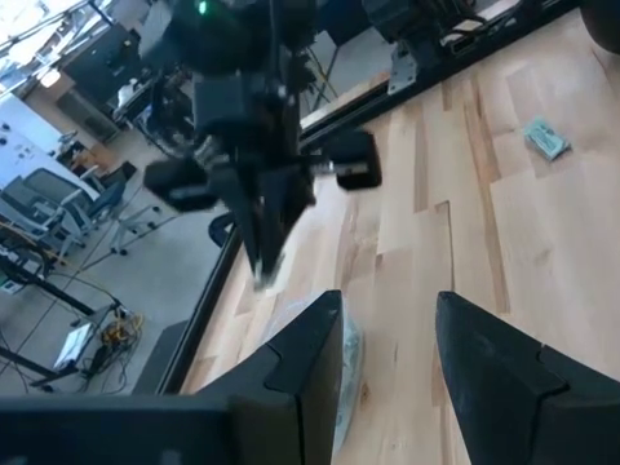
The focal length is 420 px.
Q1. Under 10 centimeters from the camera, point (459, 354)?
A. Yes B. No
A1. A

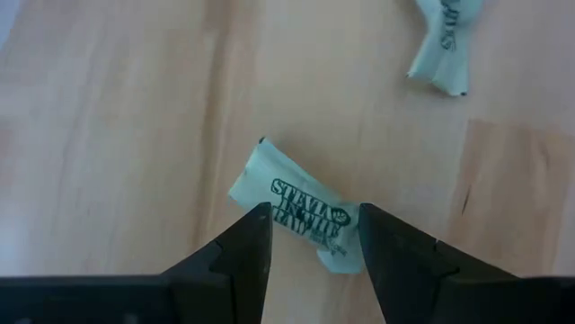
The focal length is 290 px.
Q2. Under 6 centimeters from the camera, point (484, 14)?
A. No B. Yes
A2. A

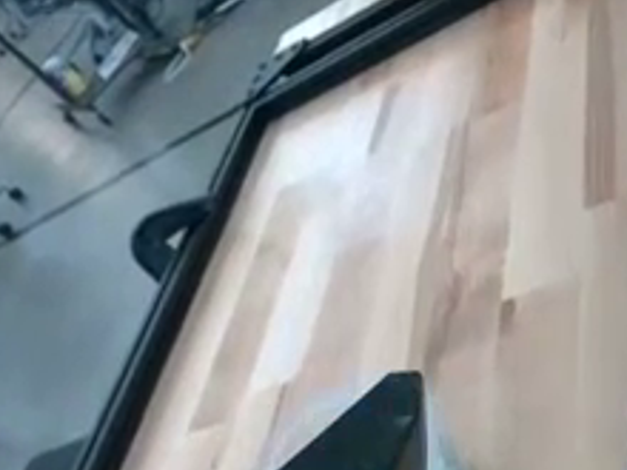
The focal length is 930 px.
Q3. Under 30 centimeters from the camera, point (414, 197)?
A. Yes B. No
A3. B

